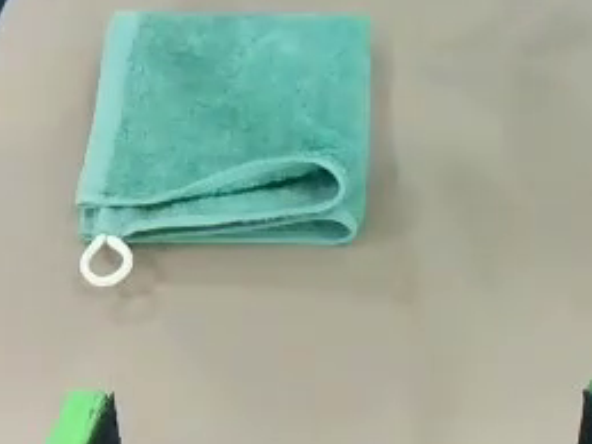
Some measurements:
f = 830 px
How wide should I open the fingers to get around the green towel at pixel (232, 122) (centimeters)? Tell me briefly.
The green towel at pixel (232, 122) is approximately 17.6cm in width.
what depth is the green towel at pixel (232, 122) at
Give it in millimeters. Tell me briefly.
In camera coordinates, the green towel at pixel (232, 122) has a depth of 530mm.
